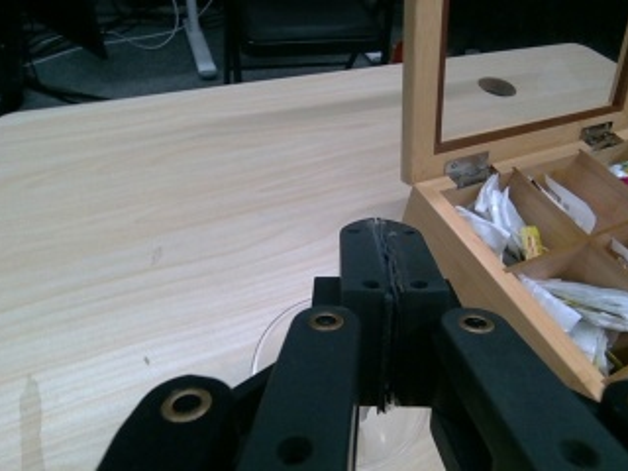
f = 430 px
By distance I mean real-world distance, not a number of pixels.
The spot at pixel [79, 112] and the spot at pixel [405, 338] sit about 45.6 centimetres from each other.
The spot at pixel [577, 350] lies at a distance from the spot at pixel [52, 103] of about 185.1 centimetres.
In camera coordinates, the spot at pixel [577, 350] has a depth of 19.8 centimetres.
